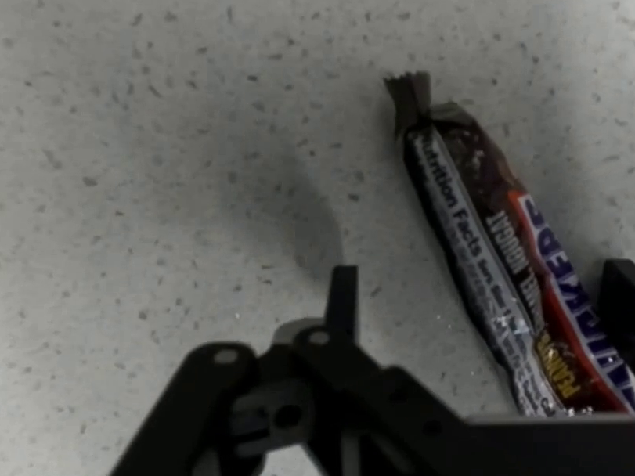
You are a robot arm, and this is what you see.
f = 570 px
more distant: pixel (x=387, y=406) or pixel (x=494, y=238) ... pixel (x=494, y=238)
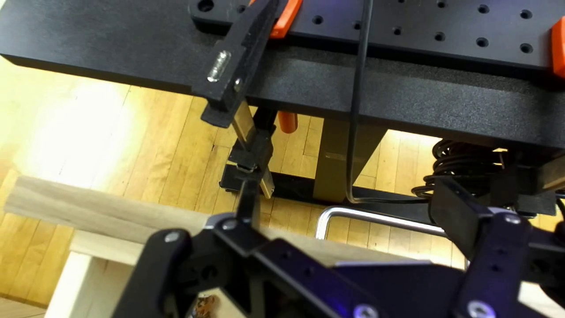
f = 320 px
more distant: the black table at (x=441, y=97) or pixel (x=40, y=127) ... pixel (x=40, y=127)
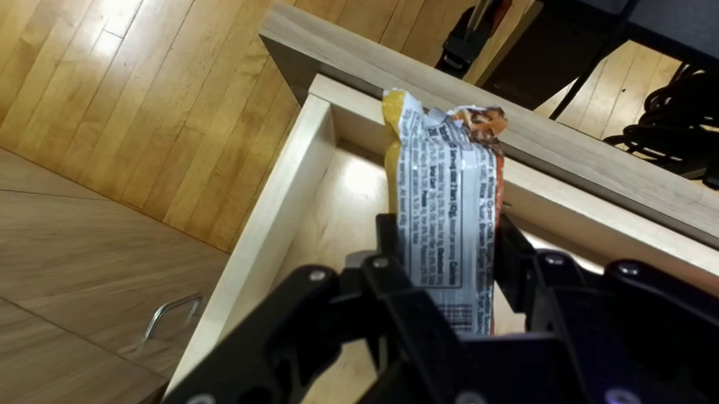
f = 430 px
more distant: the wrapped snack bar at (x=443, y=195) or pixel (x=627, y=107) ... pixel (x=627, y=107)
